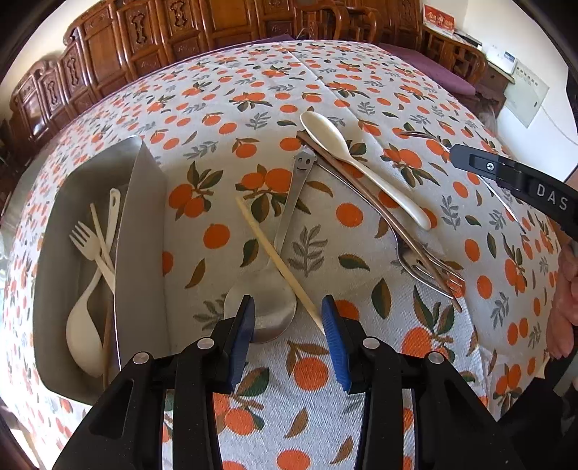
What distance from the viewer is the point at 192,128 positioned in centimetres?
22.1

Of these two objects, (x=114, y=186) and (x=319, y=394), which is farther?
(x=114, y=186)

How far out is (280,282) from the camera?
14.0cm

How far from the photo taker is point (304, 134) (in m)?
0.20

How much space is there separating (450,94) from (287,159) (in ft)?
1.39

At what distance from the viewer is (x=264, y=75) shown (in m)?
0.28

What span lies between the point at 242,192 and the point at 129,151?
121 millimetres

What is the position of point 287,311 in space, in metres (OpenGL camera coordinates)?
(-0.001, -0.040, -0.132)

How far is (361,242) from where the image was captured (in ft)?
0.50

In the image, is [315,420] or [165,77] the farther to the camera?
[165,77]

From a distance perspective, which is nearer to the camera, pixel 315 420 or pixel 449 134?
pixel 315 420

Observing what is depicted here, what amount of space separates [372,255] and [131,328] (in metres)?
0.16

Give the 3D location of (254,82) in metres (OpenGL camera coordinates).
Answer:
(-0.051, 0.249, -0.269)

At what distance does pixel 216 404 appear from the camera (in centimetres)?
10.8

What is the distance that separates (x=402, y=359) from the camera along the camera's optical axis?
0.225 feet

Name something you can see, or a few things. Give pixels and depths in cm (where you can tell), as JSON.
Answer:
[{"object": "steel fork", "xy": [400, 245], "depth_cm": 14.9}, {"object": "white spoon", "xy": [84, 332]}, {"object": "steel spoon", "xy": [274, 285], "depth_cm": 13.9}, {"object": "cream spoon", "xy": [361, 166], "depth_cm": 17.5}, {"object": "orange-patterned tablecloth", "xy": [328, 404], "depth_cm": 10.8}, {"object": "single chopstick", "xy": [278, 261], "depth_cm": 14.6}]

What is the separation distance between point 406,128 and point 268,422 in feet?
1.03

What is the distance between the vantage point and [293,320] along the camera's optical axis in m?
0.13
